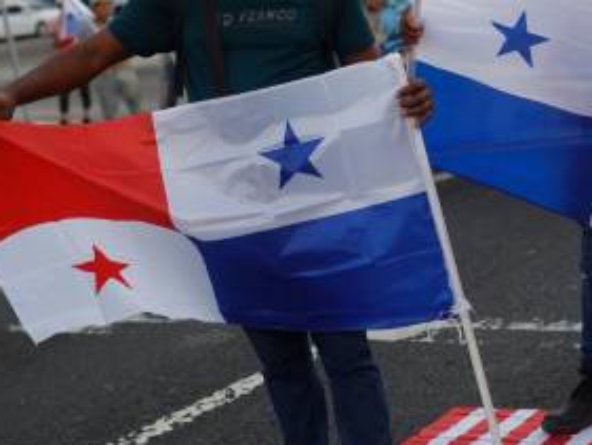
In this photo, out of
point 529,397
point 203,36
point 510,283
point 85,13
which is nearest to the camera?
point 203,36

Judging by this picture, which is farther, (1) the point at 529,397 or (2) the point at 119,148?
(1) the point at 529,397

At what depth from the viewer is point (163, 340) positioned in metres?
6.83

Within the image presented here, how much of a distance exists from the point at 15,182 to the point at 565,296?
10.2 ft

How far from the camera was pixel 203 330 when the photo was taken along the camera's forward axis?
6895 mm

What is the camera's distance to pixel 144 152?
409cm

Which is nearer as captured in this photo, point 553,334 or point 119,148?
point 119,148

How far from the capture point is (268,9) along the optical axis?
3.78 metres

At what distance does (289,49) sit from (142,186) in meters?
0.65

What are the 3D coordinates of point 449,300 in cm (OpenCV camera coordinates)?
(45, 23, 384)

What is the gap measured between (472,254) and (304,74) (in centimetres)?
393

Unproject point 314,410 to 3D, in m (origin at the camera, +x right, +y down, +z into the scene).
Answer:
(0.06, 0.57, 4.07)

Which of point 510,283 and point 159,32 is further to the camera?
point 510,283

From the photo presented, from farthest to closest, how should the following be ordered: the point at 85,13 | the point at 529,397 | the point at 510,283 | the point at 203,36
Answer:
the point at 85,13 → the point at 510,283 → the point at 529,397 → the point at 203,36

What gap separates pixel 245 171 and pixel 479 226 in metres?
4.59

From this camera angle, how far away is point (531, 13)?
415 centimetres

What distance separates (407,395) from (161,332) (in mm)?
2052

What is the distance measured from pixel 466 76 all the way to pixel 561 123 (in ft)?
1.11

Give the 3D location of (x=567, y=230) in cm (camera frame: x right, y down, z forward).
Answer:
(161, 5, 779)

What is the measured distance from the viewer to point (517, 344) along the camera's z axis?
573 centimetres

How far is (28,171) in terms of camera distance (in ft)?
13.9

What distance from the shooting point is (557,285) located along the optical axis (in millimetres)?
6634

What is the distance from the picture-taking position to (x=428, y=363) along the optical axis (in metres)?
5.68
